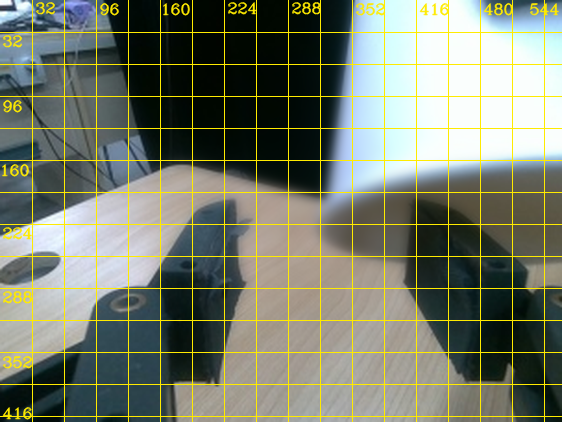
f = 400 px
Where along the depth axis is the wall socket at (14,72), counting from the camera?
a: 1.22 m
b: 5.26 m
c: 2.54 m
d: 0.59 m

a

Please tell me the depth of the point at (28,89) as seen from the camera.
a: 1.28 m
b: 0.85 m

a

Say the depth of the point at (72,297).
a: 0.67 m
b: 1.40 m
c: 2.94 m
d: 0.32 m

d

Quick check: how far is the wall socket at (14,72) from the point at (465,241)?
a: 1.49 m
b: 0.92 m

a

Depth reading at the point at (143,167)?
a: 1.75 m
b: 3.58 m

a

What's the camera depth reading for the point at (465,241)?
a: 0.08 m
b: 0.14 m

a

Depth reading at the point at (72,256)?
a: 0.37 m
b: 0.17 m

a

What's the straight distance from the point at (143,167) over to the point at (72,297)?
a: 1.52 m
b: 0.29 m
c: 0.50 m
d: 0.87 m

a

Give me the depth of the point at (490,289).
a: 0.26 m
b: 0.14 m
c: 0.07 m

c

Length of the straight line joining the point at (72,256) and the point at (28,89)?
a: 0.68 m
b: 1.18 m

b

